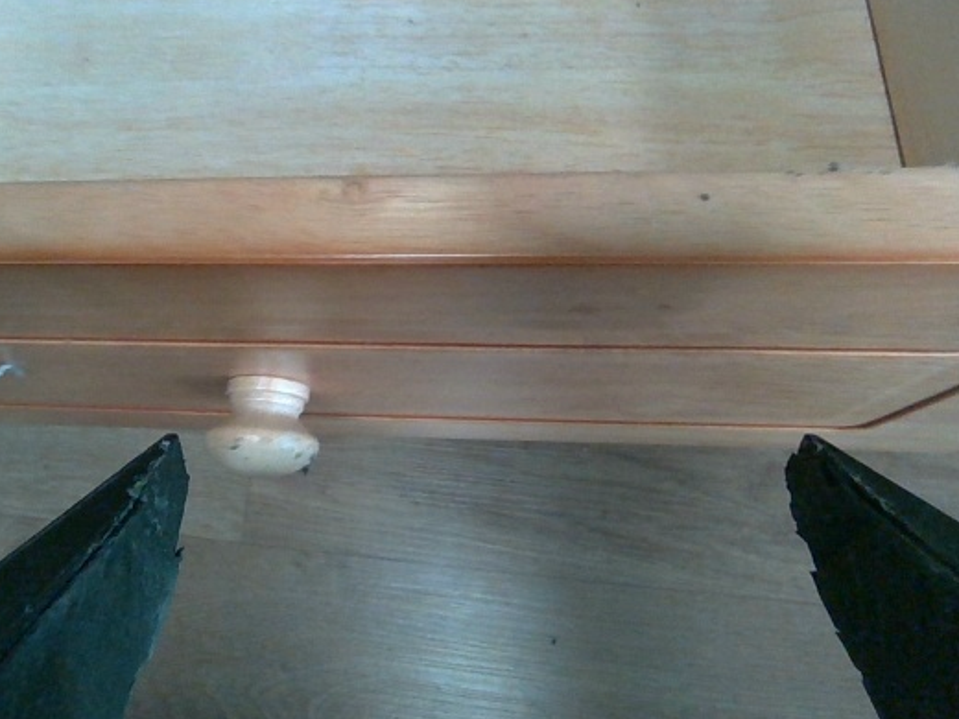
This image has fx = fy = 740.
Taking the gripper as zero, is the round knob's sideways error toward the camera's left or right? Left.
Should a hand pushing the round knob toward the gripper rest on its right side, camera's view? No.
